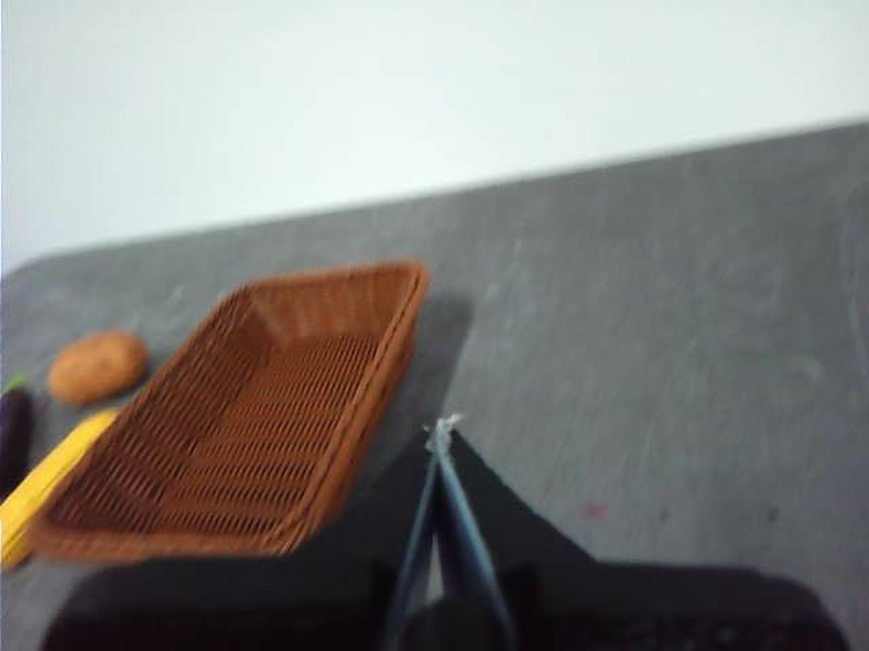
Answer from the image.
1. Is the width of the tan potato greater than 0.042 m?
yes
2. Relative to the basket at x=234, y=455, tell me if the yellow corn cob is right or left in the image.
left
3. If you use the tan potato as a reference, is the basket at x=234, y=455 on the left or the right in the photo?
right
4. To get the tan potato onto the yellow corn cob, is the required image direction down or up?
down
